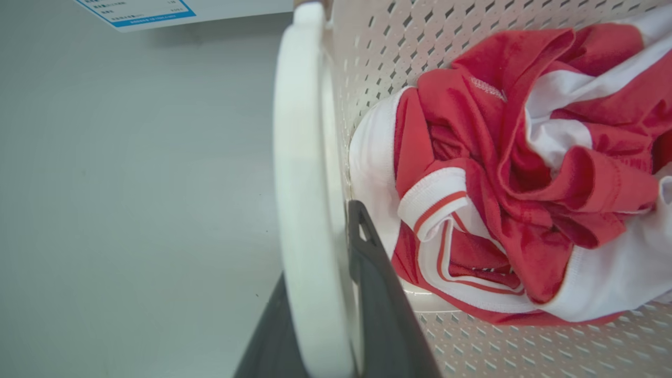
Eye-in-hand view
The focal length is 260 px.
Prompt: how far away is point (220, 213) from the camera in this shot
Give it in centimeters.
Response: 22.6

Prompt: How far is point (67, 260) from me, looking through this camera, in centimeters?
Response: 22.0

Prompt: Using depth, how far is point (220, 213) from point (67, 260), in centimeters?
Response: 14.8

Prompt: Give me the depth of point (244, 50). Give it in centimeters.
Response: 22.9

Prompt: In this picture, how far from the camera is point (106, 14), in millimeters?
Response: 195

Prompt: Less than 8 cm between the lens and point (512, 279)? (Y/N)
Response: N

